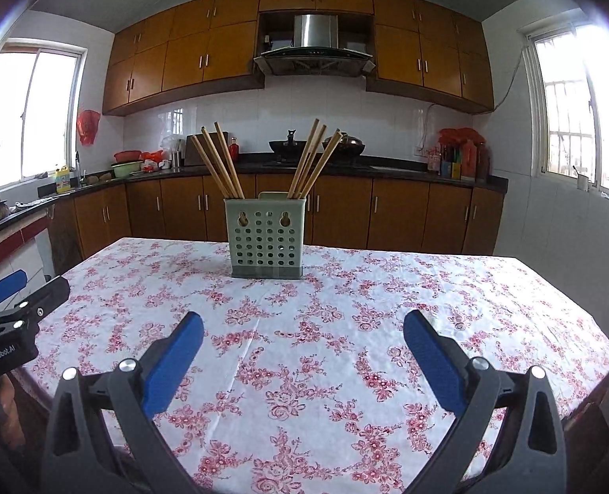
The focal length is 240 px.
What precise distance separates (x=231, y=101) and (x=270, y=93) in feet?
1.182

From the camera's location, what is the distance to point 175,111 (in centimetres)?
186.2

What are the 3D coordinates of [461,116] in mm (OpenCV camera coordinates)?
(1522, -1269, 1740)

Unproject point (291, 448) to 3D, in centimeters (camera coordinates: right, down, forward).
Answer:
(-1.0, 16.8, 15.0)

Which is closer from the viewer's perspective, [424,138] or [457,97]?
[457,97]

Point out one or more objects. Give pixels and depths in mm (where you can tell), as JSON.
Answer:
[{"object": "dark counter", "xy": [385, 163]}, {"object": "floral tablecloth", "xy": [306, 345], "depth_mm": 277}, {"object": "wok", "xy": [291, 145], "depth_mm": 1563}, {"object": "green holder", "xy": [265, 238], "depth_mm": 401}, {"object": "steel range hood", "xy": [315, 49], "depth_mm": 1258}, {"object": "flowered tablecloth", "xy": [385, 305], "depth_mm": 355}]

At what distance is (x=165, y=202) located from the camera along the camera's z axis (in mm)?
1584

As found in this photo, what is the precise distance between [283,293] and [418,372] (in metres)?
0.236

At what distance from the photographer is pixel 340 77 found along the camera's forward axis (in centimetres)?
172.3

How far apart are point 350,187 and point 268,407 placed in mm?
1461

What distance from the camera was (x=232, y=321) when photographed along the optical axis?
310 millimetres

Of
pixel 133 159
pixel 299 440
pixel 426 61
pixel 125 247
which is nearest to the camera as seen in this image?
pixel 299 440

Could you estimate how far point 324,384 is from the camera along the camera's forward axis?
0.219 m

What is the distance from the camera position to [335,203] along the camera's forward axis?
61.14 inches

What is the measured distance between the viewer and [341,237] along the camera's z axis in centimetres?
163.8

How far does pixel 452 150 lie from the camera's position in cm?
174.6

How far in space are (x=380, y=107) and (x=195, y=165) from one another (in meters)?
1.716

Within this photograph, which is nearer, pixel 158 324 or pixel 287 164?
pixel 158 324
